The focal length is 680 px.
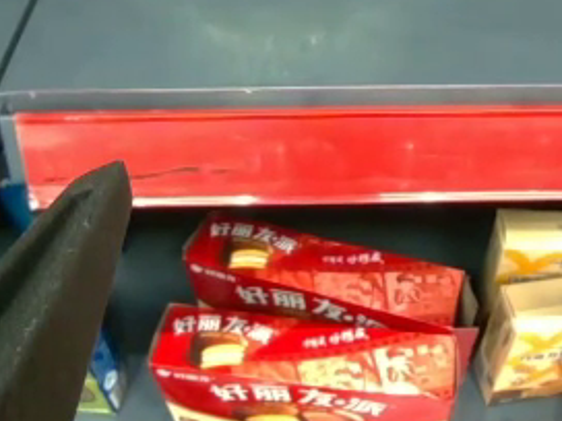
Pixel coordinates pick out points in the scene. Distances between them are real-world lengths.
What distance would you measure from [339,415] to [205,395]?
0.351 ft

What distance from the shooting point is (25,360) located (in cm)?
8.3

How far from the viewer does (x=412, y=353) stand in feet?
1.651

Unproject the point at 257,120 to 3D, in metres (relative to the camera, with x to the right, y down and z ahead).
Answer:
(-0.009, -0.036, 0.276)

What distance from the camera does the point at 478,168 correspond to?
29.1 cm

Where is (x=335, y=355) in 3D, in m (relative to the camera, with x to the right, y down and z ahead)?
(0.042, 0.110, 0.505)

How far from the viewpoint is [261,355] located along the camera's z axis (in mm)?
512

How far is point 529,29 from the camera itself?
0.304 metres

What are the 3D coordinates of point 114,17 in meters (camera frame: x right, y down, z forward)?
(-0.075, -0.089, 0.317)

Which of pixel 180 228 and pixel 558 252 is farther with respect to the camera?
pixel 180 228

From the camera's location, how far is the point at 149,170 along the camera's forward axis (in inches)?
11.14

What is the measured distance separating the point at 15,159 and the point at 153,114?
0.196 ft

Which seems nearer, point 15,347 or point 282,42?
point 15,347

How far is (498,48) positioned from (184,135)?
0.144 meters

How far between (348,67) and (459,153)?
6.1cm

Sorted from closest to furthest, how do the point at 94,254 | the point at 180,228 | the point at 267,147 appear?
the point at 94,254 → the point at 267,147 → the point at 180,228

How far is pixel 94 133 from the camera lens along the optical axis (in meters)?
0.277

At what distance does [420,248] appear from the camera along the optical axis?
64.6 cm

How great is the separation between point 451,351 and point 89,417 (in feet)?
1.104

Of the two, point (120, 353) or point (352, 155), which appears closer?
point (352, 155)

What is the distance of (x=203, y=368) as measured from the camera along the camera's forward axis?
0.514 m

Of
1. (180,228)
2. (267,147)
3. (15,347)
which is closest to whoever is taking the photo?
(15,347)

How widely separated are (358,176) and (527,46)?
0.326 feet
